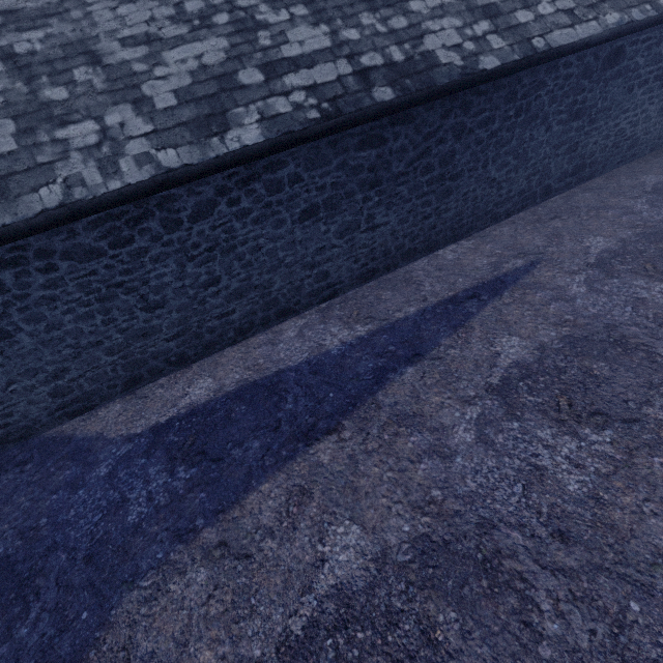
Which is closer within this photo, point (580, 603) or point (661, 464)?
point (580, 603)

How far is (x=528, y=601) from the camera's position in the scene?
258cm

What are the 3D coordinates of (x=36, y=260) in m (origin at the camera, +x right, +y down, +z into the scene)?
(-3.74, -0.90, 4.21)

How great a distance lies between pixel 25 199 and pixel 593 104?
33.2 ft

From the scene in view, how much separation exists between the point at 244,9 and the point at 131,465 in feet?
22.4

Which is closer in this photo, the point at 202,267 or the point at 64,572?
the point at 64,572

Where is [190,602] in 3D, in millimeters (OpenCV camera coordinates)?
(-1311, 2512, 3074)

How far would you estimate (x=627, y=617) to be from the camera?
240cm

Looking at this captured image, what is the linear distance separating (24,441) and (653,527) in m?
7.96

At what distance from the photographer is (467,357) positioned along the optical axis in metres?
4.61

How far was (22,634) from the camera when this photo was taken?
3172mm

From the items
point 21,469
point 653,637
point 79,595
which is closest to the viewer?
point 653,637

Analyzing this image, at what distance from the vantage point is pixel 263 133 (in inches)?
179

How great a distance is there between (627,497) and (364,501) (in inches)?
93.3

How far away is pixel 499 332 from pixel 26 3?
8.13 m

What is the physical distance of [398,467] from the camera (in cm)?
363

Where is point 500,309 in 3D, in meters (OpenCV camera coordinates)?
(2.67, -0.35, 5.23)

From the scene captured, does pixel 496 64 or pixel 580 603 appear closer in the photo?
pixel 580 603

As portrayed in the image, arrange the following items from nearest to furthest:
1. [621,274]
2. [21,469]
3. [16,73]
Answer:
1. [16,73]
2. [21,469]
3. [621,274]

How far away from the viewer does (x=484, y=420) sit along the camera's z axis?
3.84m

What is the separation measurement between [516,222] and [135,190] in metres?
7.27

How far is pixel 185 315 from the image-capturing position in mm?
5398

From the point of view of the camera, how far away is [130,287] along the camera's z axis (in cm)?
483
